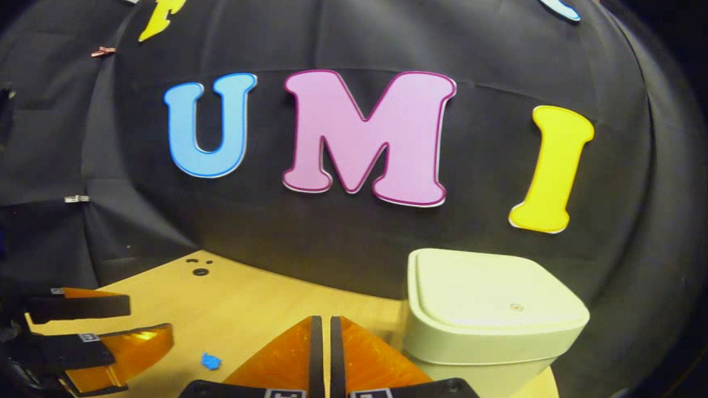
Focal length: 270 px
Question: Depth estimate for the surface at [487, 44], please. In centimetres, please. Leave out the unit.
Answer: 38.9

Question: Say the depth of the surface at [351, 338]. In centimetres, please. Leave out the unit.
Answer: 11.4

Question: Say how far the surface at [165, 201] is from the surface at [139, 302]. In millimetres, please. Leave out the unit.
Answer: 411

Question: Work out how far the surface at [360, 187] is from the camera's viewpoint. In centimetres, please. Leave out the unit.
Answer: 55.2

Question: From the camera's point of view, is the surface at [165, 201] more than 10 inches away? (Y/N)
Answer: Y

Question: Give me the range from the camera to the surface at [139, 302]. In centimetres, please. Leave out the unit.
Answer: 46.3

